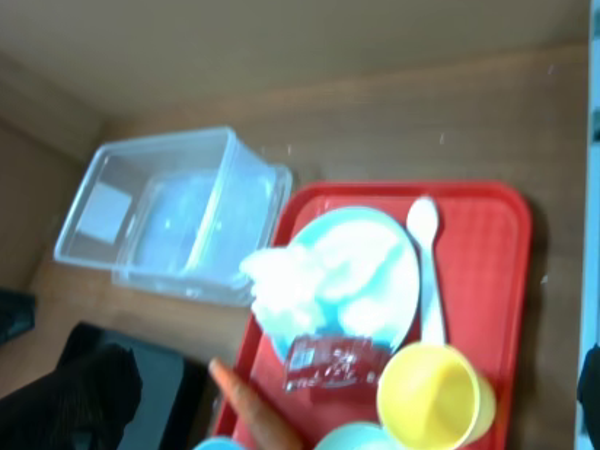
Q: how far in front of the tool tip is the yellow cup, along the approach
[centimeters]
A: 21.8 centimetres along the approach axis.
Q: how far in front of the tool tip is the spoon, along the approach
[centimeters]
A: 36.2 centimetres along the approach axis.
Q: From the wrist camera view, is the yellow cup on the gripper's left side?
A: nope
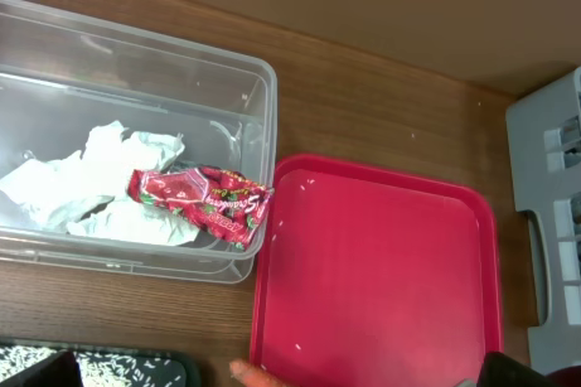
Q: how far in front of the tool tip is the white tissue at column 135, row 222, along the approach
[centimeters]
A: 27.5 centimetres along the approach axis.
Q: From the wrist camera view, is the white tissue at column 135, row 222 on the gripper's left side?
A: yep
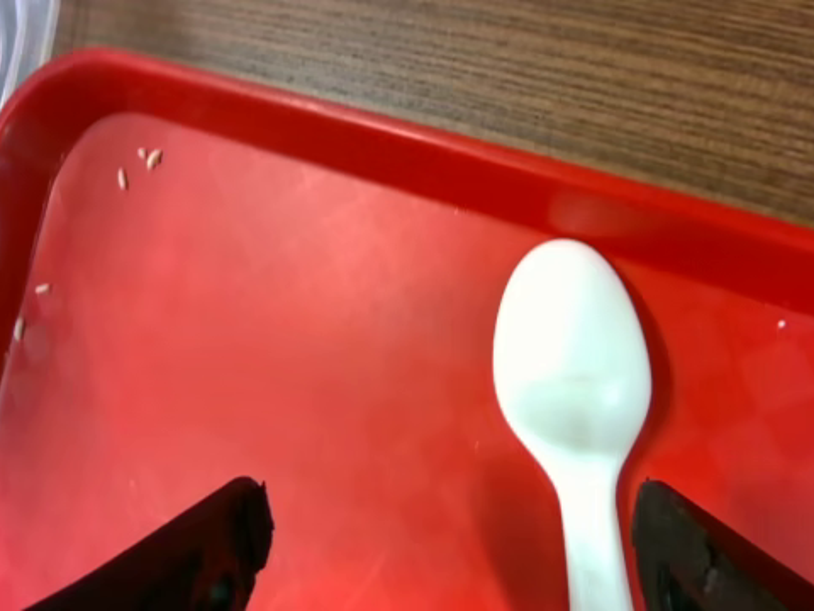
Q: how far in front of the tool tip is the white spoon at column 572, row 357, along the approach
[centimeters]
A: 3.4 centimetres along the approach axis.
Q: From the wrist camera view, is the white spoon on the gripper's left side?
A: nope
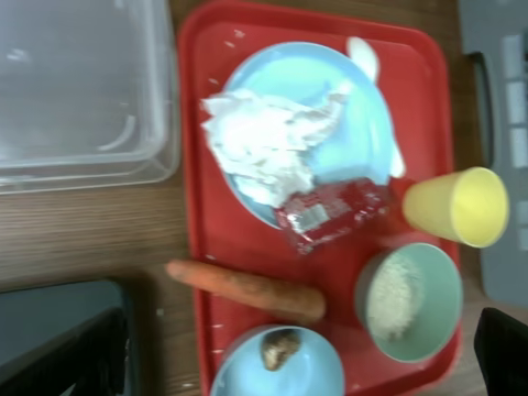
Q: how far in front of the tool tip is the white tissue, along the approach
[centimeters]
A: 22.6 centimetres along the approach axis.
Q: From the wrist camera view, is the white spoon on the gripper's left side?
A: nope
